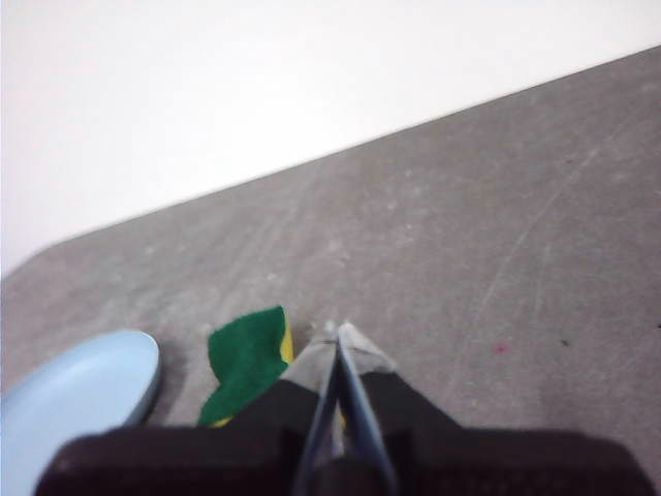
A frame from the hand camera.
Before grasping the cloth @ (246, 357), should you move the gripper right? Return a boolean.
False
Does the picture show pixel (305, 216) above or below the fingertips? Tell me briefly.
In the picture, pixel (305, 216) is above the fingertips.
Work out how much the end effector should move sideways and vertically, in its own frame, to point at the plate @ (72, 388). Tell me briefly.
Go 257 millimeters left and 219 millimeters down.
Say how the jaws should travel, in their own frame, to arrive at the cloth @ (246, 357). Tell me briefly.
Shift 66 millimeters left, 123 millimeters down and 169 millimeters forward.
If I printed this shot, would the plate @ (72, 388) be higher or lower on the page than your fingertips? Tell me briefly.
In the shot, the plate @ (72, 388) appears lower than the fingertips.
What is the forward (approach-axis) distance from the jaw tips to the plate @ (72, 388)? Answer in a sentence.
The forward distance from the fingertips along the approach axis to the plate @ (72, 388) is 258 millimeters.
